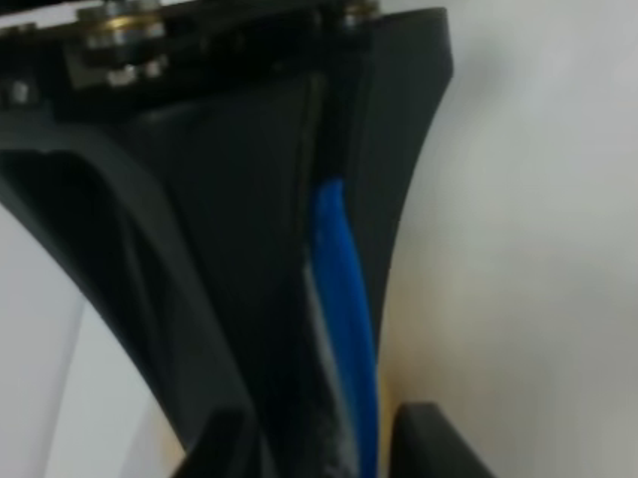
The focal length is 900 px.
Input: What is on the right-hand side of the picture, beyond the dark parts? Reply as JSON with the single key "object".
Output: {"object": "plain pale grey-white surface"}
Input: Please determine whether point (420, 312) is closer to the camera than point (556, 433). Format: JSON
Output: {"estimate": false}
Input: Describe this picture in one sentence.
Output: A blurry close-up shows black gripper parts with a narrow strip of something bright blue between them, against a pale, whitish background.
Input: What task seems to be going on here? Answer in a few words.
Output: Possibly handling a blue object; it's unclear.
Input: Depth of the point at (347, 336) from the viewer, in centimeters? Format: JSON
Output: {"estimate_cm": 12.4}
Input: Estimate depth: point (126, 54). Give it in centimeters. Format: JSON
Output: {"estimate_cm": 9.7}
